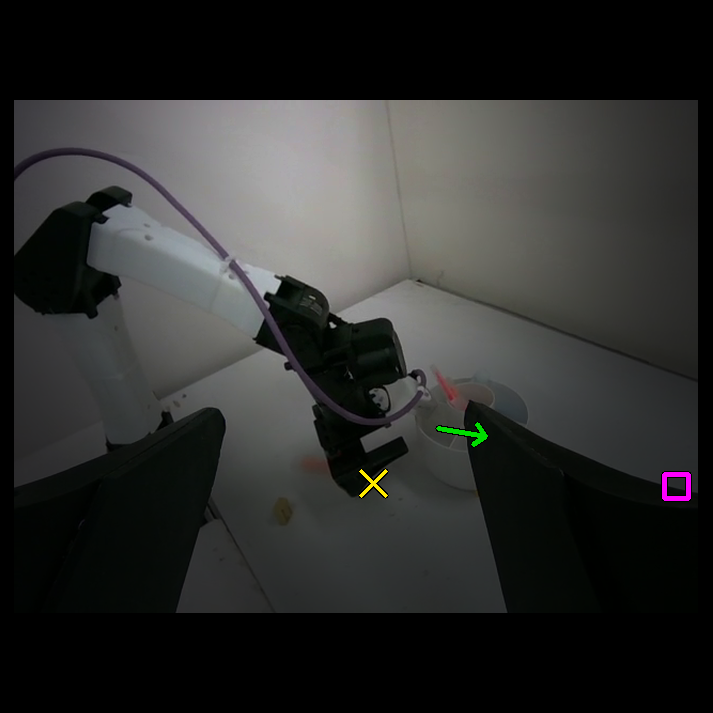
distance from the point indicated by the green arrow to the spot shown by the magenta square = 22 inches.
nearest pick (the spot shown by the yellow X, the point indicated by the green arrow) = The point indicated by the green arrow.
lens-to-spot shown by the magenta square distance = 21 inches.
